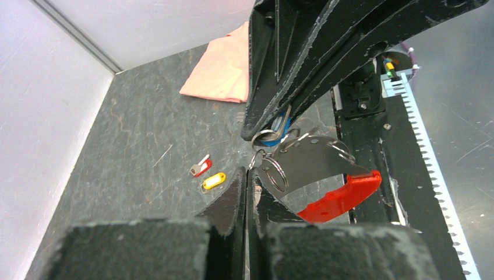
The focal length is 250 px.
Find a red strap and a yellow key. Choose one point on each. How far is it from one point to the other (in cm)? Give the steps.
Red strap: pixel (345, 198), depth ≈ 15.5 cm
Yellow key: pixel (215, 180), depth ≈ 49.4 cm
Difference in the image plane ≈ 13.5 cm
Depth difference = 49.4 - 15.5 = 33.9 cm
Straight-line distance = √(difference in the image plane² + depth difference²) = √(13.5² + 33.9²) = 36.5 cm
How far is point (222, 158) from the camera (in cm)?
52.0
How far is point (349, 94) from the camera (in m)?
0.473
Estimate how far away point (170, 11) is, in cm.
71.8
